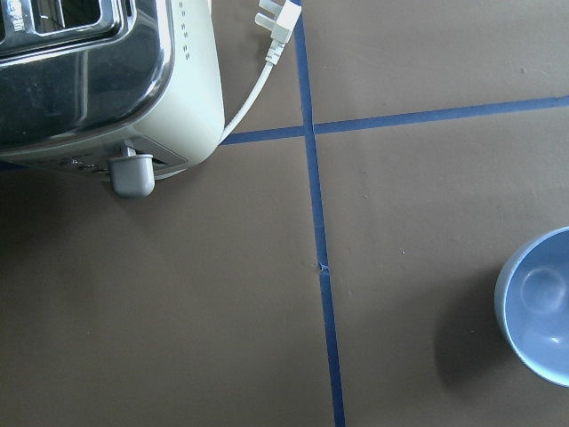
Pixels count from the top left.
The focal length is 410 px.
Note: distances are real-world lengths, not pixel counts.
How far is pixel (342, 348) located from pixel (252, 366)?
Answer: 3.5 inches
Does pixel (496, 374) lie beyond 25 inches of the camera? Answer yes or no.
Answer: No
What depth would a depth sensor at the camera report for pixel (141, 56)?
Answer: 8.4 inches
Distance of pixel (435, 38) from the lens?
Answer: 15.3 inches
